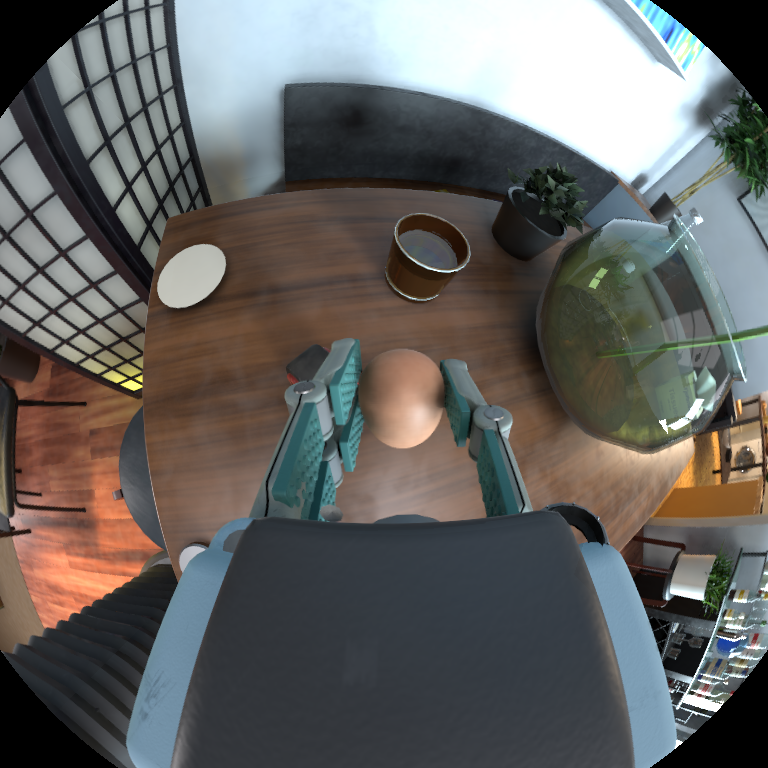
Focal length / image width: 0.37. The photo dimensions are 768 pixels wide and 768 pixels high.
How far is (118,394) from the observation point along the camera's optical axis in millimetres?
801

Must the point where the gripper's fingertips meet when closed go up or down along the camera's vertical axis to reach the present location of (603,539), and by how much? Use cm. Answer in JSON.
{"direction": "down", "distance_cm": 2.3}

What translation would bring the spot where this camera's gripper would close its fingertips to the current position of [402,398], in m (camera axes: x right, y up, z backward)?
(-0.001, -0.002, 0.015)

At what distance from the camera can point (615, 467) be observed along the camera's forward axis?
0.322 meters

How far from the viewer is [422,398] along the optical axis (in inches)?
4.68

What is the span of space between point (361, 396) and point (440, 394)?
0.119ft

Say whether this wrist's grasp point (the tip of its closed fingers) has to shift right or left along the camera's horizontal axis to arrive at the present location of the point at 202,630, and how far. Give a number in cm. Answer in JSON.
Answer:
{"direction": "left", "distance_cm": 3.5}

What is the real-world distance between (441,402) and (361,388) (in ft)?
0.123

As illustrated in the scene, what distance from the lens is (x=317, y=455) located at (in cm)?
8.5

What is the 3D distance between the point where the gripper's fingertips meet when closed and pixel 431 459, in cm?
15.6

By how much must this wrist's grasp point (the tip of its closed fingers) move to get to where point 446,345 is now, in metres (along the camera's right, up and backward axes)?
(0.060, 0.047, -0.170)

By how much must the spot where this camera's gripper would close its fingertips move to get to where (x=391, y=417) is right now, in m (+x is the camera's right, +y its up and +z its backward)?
(-0.005, -0.010, 0.011)

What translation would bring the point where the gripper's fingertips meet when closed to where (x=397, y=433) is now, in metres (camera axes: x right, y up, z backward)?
(-0.002, -0.018, 0.005)

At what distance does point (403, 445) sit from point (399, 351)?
0.046 metres

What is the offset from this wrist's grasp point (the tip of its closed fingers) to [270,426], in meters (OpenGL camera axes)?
(-0.113, -0.035, -0.110)

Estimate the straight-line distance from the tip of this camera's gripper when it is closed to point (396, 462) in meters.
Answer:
0.145

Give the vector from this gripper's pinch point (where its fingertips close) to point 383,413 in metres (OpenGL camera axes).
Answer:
(-0.009, -0.008, 0.011)

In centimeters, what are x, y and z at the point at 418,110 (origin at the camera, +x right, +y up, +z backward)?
(10.0, 79.0, -53.5)

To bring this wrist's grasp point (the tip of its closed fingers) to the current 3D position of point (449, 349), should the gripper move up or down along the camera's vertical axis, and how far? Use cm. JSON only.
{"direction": "up", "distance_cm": 4.2}

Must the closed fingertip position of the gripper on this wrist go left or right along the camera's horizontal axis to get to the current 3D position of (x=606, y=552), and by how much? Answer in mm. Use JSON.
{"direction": "right", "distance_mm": 30}
